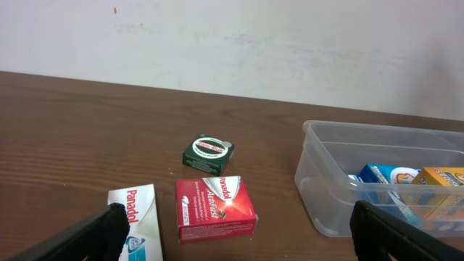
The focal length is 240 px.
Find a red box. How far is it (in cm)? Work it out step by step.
Position in the image: (216, 214)
Edge pixels: (178, 211), (251, 205)
Apparent size = √((251 − 178)² + (211 − 205)²) = 73 px
Real size ≈ 8.5 cm
Depth = focal length × real size / apparent size = 240 × 8.5 / 73 = 27.9 cm
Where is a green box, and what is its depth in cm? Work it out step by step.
Position in the image: (206, 155)
Edge pixels: (188, 146), (228, 161)
Apparent size = √((228 − 188)² + (161 − 146)²) = 43 px
Real size ≈ 6.6 cm
Depth = focal length × real size / apparent size = 240 × 6.6 / 43 = 36.8 cm
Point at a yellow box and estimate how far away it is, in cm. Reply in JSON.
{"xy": [432, 176], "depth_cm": 28.9}
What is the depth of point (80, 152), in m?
0.36
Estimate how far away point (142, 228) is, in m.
0.24
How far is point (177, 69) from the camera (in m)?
0.58
